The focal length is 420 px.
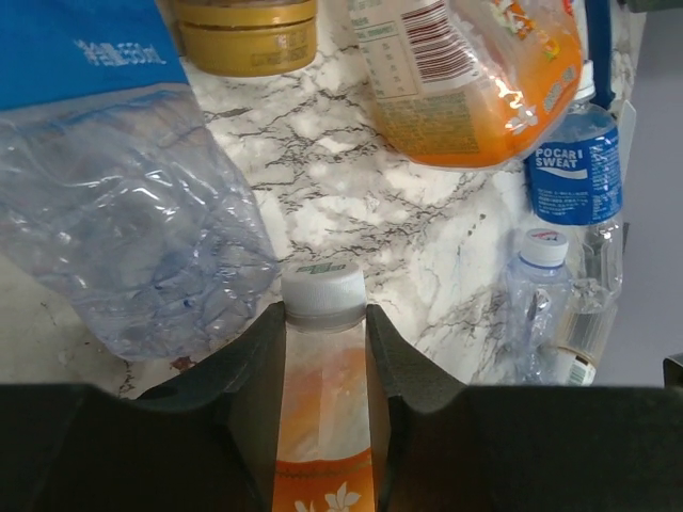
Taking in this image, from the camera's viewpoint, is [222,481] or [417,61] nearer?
[222,481]

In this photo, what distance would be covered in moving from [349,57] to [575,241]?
0.833ft

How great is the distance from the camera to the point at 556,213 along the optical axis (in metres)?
0.329

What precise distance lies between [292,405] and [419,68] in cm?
12.8

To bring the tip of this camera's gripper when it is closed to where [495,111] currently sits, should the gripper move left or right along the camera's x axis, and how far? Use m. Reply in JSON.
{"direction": "right", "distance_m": 0.065}

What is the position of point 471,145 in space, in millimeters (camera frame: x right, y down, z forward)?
(52, -48, 173)

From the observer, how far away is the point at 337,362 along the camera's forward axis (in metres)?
0.137

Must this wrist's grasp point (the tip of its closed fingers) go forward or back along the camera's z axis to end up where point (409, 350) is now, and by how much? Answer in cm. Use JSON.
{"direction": "back", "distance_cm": 4.9}

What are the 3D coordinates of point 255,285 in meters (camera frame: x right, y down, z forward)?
(-0.035, 0.009, 0.162)

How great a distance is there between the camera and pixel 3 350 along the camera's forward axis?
11.3 centimetres

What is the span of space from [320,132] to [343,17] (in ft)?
0.162

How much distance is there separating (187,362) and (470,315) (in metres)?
0.220

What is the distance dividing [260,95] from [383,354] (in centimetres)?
11.0

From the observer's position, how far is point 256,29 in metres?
0.110

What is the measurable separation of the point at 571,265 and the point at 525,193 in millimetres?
75

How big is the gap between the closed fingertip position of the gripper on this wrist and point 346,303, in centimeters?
1.5

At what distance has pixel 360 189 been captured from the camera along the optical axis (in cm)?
20.3

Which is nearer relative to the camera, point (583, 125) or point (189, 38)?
point (189, 38)

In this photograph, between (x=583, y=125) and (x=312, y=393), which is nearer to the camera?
(x=312, y=393)

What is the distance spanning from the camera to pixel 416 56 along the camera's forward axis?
0.152 metres

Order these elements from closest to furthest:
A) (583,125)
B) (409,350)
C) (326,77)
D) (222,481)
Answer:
(222,481) → (409,350) → (326,77) → (583,125)

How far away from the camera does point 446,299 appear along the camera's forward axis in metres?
0.282

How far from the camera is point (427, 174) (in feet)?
0.792

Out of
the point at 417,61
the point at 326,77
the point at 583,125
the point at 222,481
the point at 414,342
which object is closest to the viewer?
the point at 222,481

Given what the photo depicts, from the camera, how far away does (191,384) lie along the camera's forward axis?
0.258 ft

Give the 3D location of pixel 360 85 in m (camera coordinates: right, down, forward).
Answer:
(0.007, -0.080, 0.191)

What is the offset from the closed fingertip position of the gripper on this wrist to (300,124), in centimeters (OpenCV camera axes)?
(-1.2, -7.5, 2.2)
